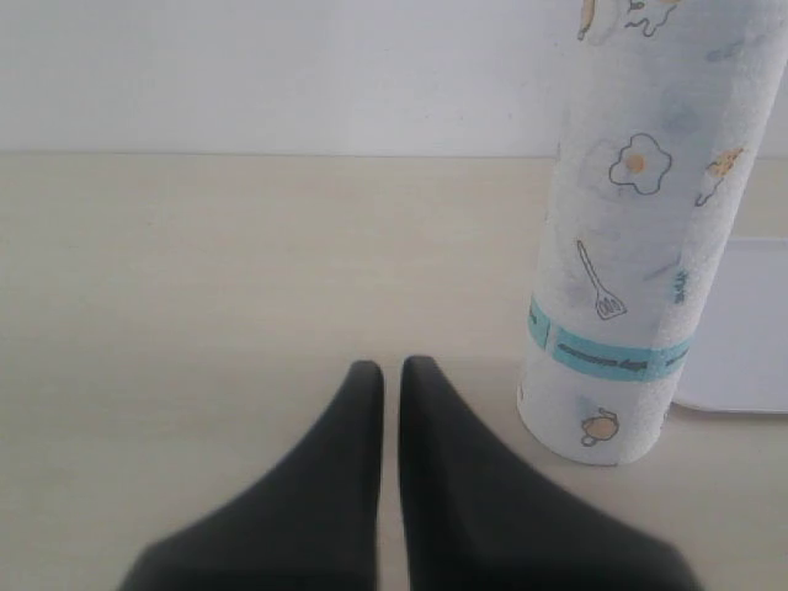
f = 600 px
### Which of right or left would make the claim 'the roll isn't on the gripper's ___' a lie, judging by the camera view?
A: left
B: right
B: right

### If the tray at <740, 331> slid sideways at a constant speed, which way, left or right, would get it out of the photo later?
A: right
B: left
B: left

